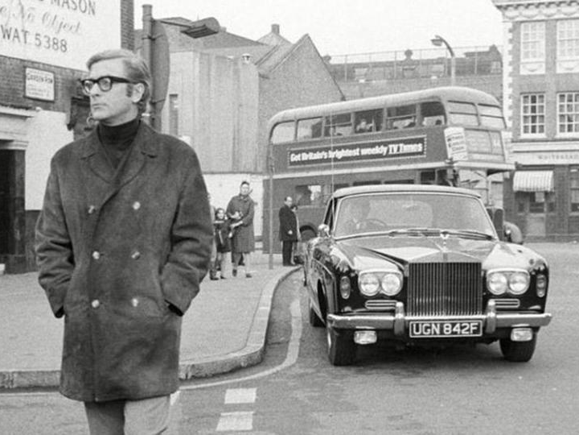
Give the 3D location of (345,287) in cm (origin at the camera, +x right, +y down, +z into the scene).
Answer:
(46, 57, 839)

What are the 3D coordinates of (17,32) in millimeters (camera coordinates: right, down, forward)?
(-5421, -3676, 20360)

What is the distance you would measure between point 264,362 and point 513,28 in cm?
4009

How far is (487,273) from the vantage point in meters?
8.31

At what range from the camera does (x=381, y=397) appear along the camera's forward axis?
288 inches

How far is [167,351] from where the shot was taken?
139 inches

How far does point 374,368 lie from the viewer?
8728 mm

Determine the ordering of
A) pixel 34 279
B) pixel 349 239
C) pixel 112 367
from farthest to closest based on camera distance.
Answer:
pixel 34 279 > pixel 349 239 > pixel 112 367

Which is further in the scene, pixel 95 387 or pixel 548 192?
pixel 548 192

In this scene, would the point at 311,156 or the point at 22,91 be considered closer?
the point at 22,91

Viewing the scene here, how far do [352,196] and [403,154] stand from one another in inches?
568

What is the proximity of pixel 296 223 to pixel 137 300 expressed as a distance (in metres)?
20.8

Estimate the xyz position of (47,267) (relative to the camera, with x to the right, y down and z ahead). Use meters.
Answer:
(-0.85, 0.18, 3.60)

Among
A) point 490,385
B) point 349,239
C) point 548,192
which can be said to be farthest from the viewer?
point 548,192

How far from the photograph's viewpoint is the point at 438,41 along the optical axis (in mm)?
42385

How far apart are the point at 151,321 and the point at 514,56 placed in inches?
1766

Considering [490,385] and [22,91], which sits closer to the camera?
[490,385]

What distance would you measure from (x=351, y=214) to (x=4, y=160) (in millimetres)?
12323

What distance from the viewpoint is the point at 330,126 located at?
87.8 ft

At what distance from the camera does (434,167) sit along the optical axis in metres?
23.7

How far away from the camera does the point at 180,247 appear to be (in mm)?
3568

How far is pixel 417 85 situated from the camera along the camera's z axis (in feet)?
232

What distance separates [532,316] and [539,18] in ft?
132
